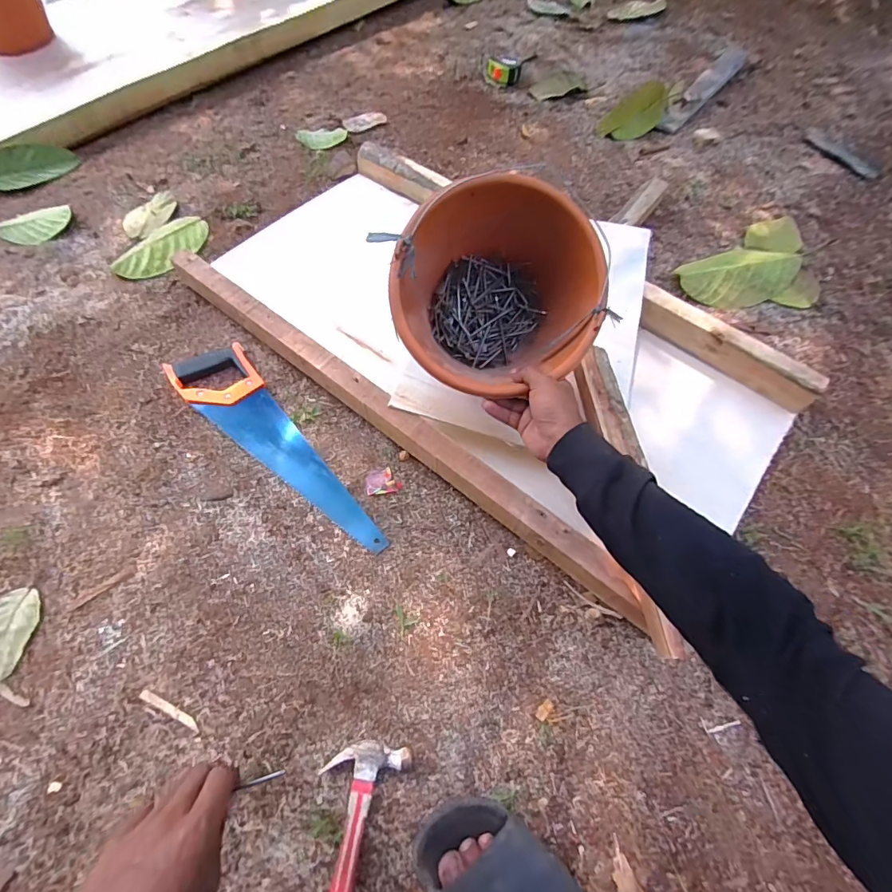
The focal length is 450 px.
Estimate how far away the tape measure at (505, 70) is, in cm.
120.6
